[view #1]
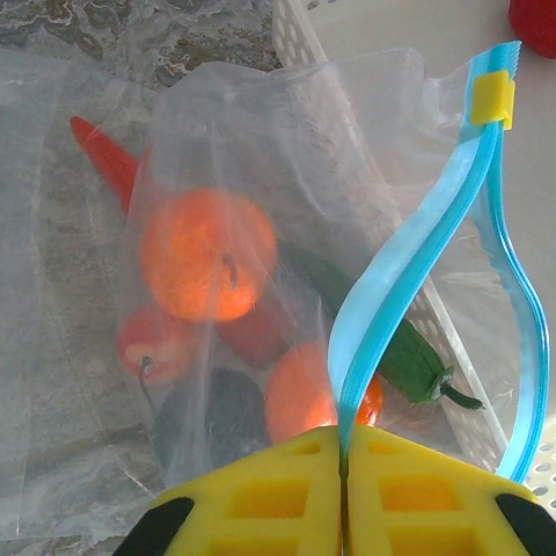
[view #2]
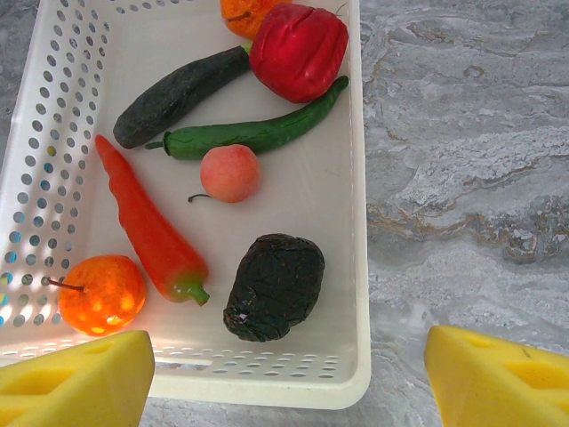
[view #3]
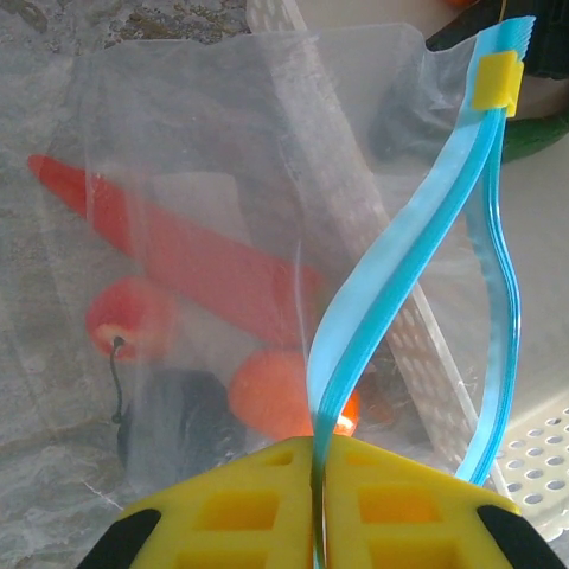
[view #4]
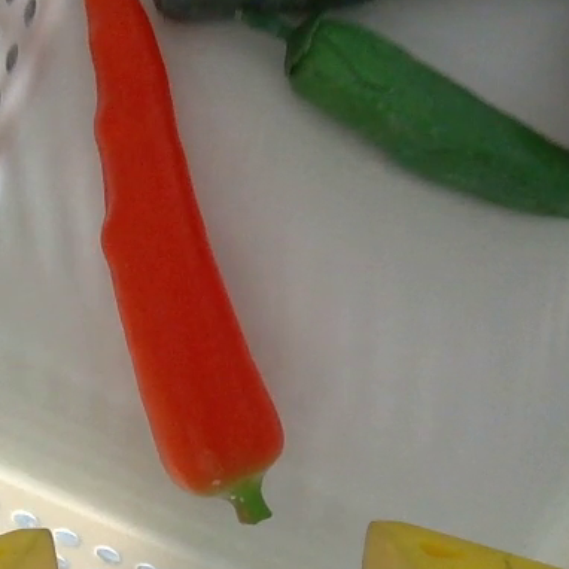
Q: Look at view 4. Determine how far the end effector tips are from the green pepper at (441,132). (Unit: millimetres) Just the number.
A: 143
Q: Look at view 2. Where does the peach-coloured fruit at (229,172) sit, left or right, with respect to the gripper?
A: left
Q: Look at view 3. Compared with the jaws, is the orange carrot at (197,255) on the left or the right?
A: left
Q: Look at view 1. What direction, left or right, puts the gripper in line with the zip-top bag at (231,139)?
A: left
